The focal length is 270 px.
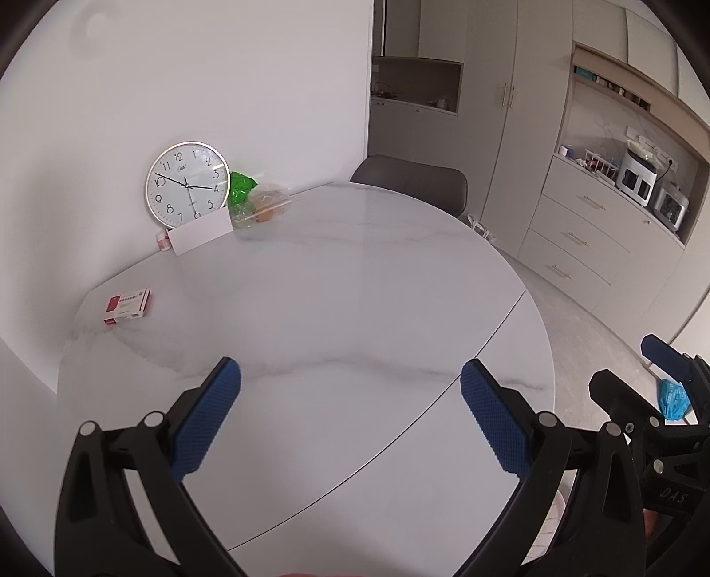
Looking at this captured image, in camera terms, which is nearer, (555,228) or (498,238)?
(555,228)

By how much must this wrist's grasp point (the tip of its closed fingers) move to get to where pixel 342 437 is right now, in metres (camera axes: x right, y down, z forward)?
(-0.011, 0.186, 0.234)

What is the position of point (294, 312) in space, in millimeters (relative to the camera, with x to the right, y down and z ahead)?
(-109, 46, 539)

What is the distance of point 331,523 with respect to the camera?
0.27 meters

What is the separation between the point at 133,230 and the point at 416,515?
36.32 inches

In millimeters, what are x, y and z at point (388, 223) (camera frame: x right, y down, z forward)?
(116, -194, 791)

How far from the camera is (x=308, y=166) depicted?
0.92 metres

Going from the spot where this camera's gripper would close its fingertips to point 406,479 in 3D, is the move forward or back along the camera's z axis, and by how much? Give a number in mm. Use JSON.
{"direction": "forward", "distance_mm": 186}

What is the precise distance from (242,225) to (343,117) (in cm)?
55.0

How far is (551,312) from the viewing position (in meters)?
1.51

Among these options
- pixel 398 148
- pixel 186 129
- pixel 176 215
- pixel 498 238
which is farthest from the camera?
pixel 398 148

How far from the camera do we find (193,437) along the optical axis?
2.73 inches

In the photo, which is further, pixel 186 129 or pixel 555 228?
pixel 555 228

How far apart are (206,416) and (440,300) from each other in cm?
55.2

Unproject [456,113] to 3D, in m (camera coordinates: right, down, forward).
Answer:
(0.807, -1.331, 1.645)

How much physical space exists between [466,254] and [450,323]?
0.857 ft

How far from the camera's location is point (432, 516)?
0.888 ft

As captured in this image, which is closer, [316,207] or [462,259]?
[462,259]

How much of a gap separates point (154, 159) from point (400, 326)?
74.8 centimetres

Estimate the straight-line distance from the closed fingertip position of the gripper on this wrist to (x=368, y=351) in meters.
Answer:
0.36

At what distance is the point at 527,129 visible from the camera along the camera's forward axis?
1.30 metres

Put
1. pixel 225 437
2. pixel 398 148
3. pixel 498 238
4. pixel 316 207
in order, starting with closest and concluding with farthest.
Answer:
pixel 225 437 < pixel 316 207 < pixel 498 238 < pixel 398 148

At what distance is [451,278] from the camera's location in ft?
2.04

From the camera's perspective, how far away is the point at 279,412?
1.279 feet

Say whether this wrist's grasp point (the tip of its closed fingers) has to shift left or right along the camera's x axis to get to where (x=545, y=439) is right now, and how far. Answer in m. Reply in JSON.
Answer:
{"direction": "right", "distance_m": 0.056}

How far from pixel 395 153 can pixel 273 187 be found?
1.83 m

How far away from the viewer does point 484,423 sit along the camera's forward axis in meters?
0.09
